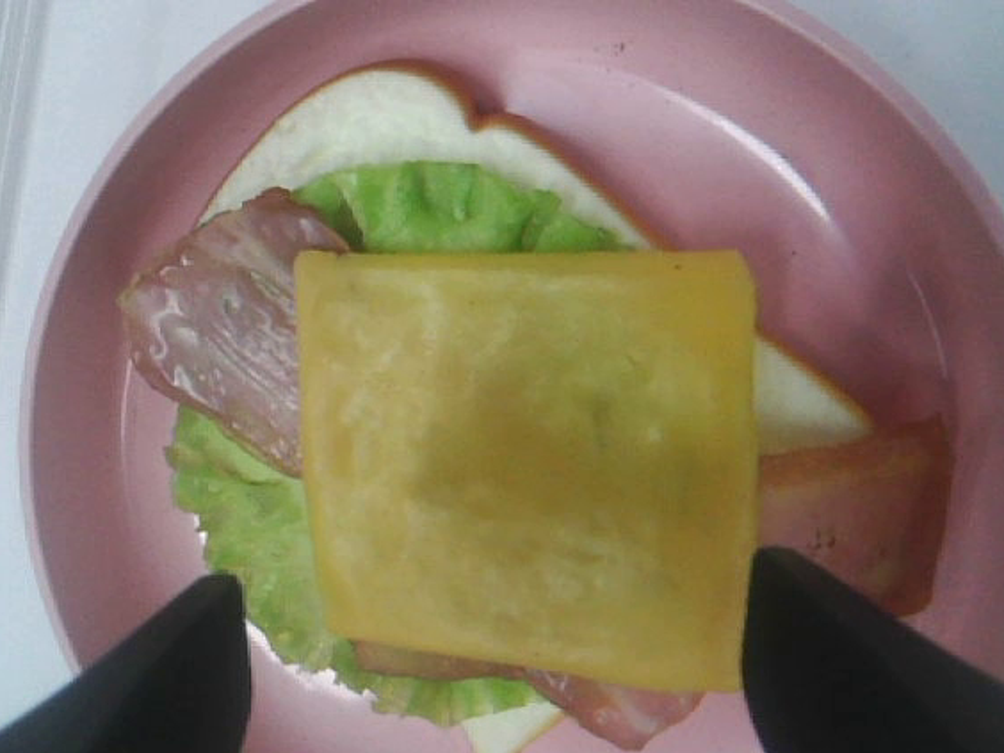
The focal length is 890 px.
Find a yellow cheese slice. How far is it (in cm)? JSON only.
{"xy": [527, 426], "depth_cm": 15.9}
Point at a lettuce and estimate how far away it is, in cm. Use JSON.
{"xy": [404, 205], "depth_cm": 17.1}
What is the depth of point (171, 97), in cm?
17.7
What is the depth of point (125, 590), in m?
0.21
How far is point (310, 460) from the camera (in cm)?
17.1
